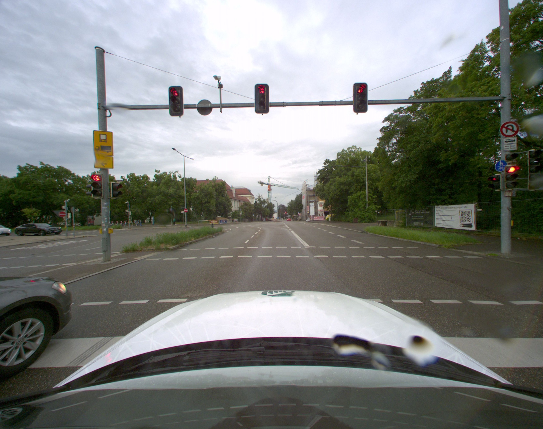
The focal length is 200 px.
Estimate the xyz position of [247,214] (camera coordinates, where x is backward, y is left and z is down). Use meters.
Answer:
(-79.06, 10.76, 0.56)

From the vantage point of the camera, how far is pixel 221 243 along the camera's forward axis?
1141cm

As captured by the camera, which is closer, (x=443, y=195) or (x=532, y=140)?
(x=532, y=140)

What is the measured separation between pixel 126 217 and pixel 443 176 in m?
60.8

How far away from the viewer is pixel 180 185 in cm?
5190

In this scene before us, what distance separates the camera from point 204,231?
15578 mm

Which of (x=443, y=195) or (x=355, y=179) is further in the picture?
(x=355, y=179)

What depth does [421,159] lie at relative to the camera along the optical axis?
57.9 ft

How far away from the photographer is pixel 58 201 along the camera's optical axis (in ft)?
135

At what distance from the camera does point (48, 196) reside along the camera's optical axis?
48.3 m

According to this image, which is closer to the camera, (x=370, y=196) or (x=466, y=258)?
(x=466, y=258)

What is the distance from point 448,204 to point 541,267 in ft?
37.5

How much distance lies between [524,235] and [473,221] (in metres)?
2.99

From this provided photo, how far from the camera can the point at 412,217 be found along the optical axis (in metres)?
19.6

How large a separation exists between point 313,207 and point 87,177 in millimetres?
67810

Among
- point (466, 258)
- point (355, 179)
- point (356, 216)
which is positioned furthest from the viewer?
point (355, 179)

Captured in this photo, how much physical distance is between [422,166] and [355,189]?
73.0 feet

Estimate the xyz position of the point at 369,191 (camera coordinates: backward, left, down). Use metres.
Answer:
(-35.99, -16.65, -3.77)

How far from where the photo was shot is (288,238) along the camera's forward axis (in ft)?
43.1

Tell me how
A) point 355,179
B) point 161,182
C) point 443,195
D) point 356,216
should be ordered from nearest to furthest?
point 443,195 → point 356,216 → point 355,179 → point 161,182

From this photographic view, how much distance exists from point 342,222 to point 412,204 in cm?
1830

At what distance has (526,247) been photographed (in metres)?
8.21

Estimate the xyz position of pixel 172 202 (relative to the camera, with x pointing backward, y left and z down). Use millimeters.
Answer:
(-49011, 24831, -2641)
